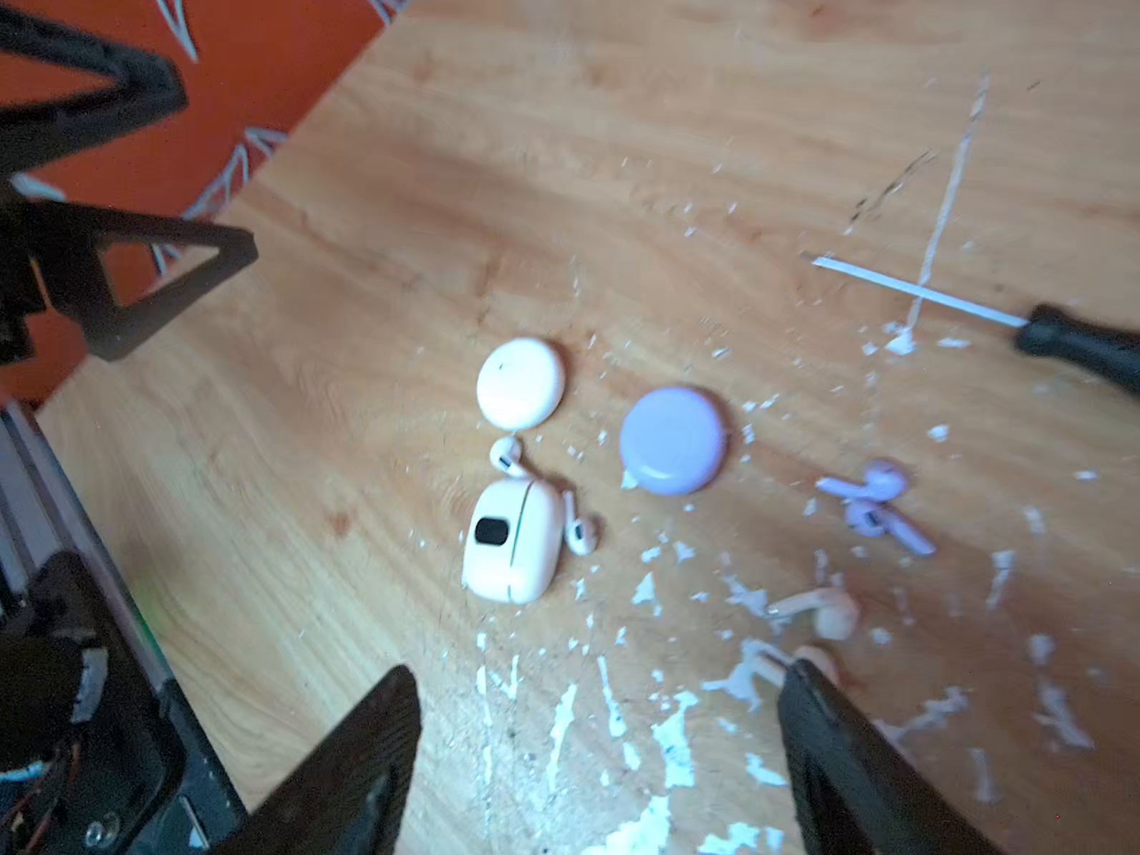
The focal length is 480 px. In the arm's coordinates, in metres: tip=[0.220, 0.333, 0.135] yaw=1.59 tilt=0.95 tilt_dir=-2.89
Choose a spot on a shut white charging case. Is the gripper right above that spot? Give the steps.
Shut white charging case: pixel (508, 542)
Where the gripper would land: (687, 668)
Error right in the picture: about -0.075 m
Error up in the picture: about 0.048 m
Picture right, in the arm's axes = (cos(yaw), sin(yaw)) = (cos(1.59), sin(1.59)) = (-0.019, 1.000)
Picture up, in the arm's axes = (-sin(yaw), cos(yaw)) = (-1.000, -0.019)
Move = error right * picture right + error up * picture up = -0.075 * (-0.019, 1.000) + 0.048 * (-1.000, -0.019) = (-0.047, -0.076) m
Target = tip + move = (0.220, 0.333) + (-0.047, -0.076) = (0.173, 0.257) m
Length of the move = sqrt((-0.047)^2 + (-0.076)^2) = 0.089 m
Lined up (within 0.02 m)? 0.089 >= 0.02, so no
